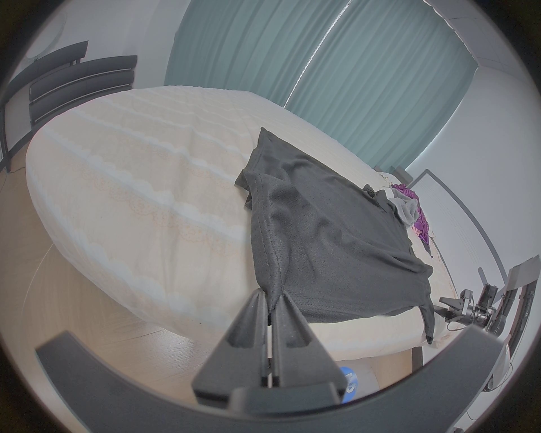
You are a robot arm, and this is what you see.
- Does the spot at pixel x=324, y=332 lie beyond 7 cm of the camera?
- yes
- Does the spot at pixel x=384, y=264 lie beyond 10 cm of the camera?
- yes
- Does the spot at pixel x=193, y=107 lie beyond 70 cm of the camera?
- no
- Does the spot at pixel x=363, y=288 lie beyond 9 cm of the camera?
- yes
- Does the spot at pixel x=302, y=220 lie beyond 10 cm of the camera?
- yes
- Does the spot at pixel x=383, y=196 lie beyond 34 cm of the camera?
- yes
